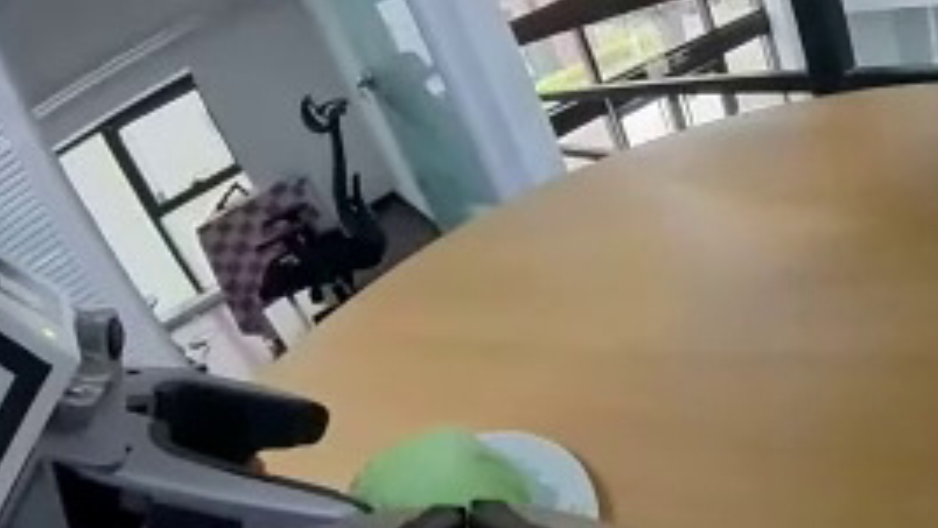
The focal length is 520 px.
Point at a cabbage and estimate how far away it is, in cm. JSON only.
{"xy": [442, 470], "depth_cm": 23.9}
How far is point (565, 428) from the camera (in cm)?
31.2
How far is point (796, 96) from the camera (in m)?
0.717
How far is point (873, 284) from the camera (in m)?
0.291
